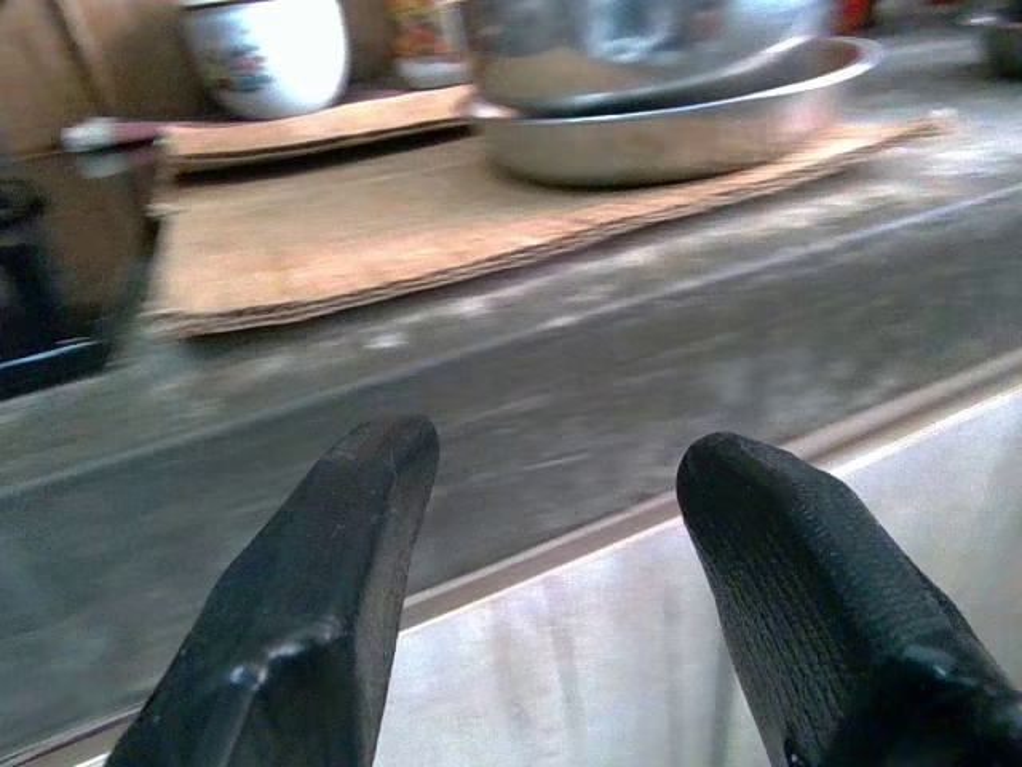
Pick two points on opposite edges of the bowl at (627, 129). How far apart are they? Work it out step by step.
Physical size ≈ 12.8 cm
Edge pixels: (488, 153), (840, 94)
Apparent size = √((840 − 488)² + (153 − 94)²) = 357 px
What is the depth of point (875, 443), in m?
0.25
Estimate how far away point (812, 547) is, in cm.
6.6
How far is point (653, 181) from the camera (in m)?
0.23
